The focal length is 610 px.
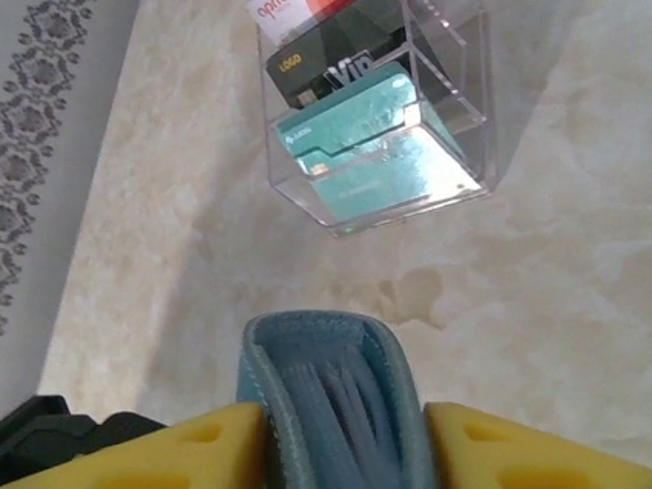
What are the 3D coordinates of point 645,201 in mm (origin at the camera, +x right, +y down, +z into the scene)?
(111, -15, 205)

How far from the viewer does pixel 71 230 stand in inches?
29.09

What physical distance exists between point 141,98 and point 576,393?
0.538m

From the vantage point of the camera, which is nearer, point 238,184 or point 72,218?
point 238,184

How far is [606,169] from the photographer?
0.218 meters

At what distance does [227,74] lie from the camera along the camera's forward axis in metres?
0.479

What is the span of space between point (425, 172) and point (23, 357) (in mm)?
620

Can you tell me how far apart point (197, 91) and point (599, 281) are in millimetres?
399

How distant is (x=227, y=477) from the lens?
0.070m

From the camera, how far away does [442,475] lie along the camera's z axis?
0.260 feet

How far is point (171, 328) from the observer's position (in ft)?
1.501

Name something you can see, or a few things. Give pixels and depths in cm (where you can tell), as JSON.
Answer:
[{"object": "teal card", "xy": [342, 123], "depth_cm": 27.1}, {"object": "clear box", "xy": [457, 77]}, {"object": "credit cards", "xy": [339, 54], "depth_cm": 27.5}]

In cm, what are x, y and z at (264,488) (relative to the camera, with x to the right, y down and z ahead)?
(-0.9, 3.6, 9.3)

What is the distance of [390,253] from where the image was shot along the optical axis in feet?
0.974

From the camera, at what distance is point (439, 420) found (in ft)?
0.278

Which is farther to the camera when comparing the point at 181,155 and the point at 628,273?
the point at 181,155

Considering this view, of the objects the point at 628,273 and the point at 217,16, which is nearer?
the point at 628,273

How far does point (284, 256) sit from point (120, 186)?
0.316 metres
